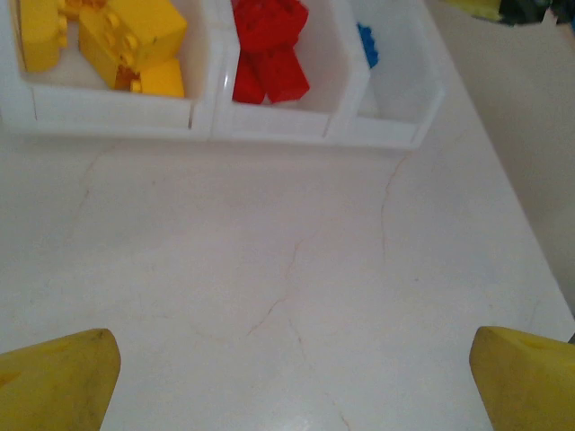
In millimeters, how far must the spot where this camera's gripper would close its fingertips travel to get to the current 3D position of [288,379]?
195

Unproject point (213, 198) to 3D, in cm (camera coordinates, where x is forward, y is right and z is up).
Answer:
(27.8, -5.9, 1.3)

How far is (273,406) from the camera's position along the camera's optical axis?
10.04 inches

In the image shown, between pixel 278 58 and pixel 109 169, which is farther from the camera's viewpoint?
pixel 278 58

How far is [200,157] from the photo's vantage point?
0.927ft

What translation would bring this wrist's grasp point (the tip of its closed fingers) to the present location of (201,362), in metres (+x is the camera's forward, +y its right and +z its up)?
(0.145, -0.060, -0.065)

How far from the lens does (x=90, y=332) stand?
87 mm

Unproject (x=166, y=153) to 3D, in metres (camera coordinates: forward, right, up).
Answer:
(0.269, -0.093, 0.047)

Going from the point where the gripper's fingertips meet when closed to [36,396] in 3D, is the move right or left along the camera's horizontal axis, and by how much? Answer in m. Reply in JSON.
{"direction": "left", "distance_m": 0.049}

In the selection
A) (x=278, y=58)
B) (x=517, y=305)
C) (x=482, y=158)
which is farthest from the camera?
(x=482, y=158)

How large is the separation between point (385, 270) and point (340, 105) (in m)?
0.17

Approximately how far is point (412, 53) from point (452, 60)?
0.24 m

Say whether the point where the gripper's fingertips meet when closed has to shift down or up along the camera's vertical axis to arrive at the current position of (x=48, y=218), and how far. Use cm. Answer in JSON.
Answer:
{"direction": "up", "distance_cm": 3.3}

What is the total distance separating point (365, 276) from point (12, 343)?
26.7cm

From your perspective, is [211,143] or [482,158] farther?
[482,158]

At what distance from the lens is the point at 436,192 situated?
43.2 cm

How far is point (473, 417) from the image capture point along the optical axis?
13.94 inches

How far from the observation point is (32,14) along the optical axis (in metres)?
0.21

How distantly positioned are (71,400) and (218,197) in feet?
0.70

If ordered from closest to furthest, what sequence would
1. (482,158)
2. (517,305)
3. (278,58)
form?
(278,58) → (517,305) → (482,158)

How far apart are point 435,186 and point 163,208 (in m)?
0.33

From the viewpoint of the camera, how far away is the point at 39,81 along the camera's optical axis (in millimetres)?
235

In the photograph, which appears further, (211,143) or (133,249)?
(211,143)

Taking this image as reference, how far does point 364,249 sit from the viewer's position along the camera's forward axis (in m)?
0.34

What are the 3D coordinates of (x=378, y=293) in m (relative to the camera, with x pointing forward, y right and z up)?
(0.337, 0.087, -0.075)

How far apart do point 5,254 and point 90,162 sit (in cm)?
7.5

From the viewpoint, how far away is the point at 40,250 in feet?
0.69
